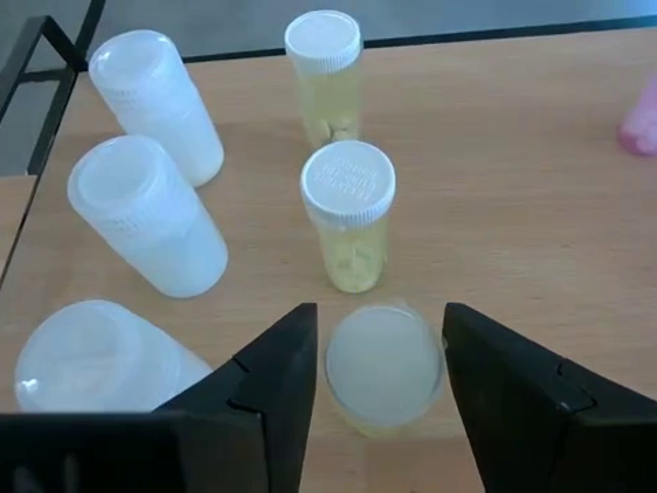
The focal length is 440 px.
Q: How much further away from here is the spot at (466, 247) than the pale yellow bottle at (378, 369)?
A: 0.08 m
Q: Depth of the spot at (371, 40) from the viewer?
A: 1.73 m
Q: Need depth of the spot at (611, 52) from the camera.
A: 0.22 m
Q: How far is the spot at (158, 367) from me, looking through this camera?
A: 0.12 m
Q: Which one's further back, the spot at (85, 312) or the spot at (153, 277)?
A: The spot at (153, 277)
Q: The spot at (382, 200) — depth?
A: 0.12 m
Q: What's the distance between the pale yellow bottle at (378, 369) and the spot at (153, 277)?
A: 0.10 m
